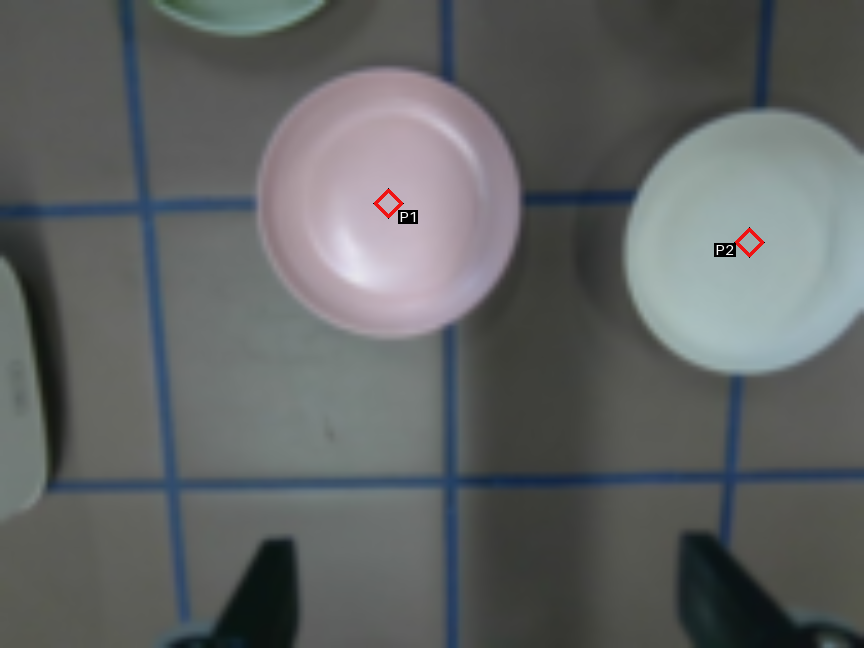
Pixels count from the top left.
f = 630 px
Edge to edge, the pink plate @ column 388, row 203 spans 8.1 inches.
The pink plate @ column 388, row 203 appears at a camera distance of 19.7 inches.
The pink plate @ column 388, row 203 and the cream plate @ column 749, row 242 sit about 11.3 inches from each other.
